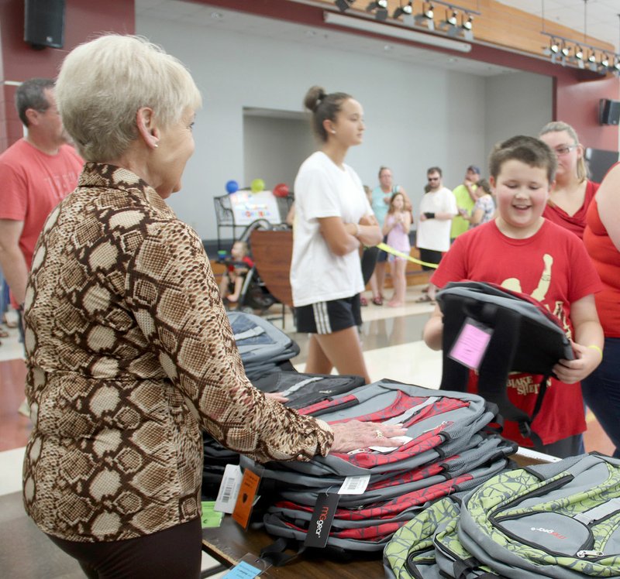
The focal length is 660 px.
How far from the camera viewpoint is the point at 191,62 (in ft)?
32.3

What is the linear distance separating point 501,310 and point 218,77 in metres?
9.50

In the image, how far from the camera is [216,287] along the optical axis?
0.98 meters

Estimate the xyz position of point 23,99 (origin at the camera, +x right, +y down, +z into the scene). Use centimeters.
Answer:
(-130, -86, 298)

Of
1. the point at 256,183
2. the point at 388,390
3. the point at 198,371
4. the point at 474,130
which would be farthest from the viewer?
the point at 474,130

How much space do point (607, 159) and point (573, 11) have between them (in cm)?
307

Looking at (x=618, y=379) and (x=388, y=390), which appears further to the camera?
(x=618, y=379)

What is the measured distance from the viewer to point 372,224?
9.15ft

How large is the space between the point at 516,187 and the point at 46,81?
2.35 m

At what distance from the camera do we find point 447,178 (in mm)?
14141

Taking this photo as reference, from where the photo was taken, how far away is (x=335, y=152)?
267cm

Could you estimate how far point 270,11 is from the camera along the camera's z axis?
24.2 feet

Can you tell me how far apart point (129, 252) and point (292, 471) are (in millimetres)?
496

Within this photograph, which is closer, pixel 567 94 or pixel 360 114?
pixel 360 114

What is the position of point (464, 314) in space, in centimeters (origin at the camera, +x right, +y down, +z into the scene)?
(36, 6, 152)

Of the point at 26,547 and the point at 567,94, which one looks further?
the point at 567,94

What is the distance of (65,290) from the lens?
38.1 inches

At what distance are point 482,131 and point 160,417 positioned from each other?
15.0m

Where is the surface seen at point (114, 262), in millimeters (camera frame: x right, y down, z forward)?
(-279, -38, 935)

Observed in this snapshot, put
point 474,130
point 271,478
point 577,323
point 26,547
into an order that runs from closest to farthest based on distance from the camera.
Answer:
point 271,478
point 577,323
point 26,547
point 474,130

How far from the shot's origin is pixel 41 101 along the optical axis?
296 cm

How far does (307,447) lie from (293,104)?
10.5 m

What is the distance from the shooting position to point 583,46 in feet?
35.3
